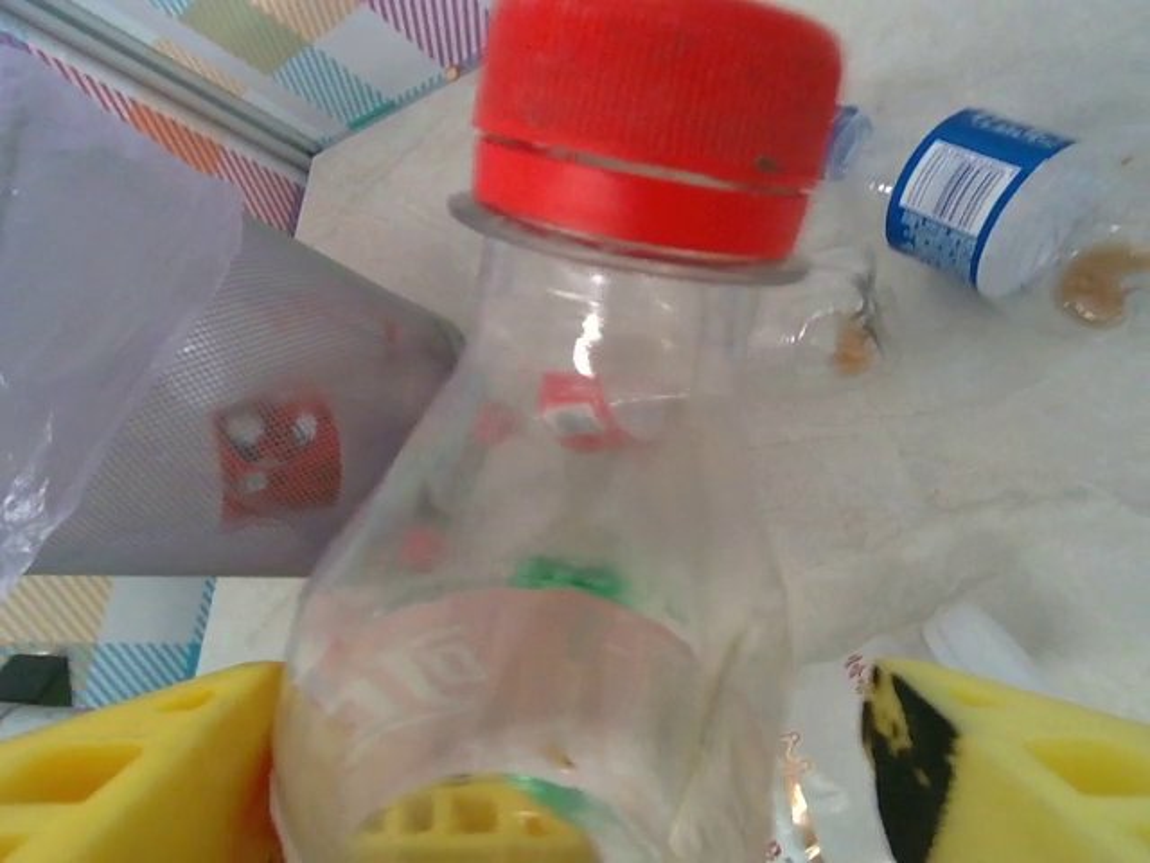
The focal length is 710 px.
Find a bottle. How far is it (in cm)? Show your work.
Position in the image: (1025, 211)
Endpoints: (980, 293), (1000, 115)
Size in pixels = √((1000 − 980)² + (293 − 115)²) = 179 px
Physical size ≈ 6.3 cm
Depth = focal length × physical size ÷ size in pixels = 710 × 6.3 ÷ 179 = 25.0 cm
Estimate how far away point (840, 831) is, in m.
0.222
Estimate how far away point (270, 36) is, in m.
0.635
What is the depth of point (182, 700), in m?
0.080
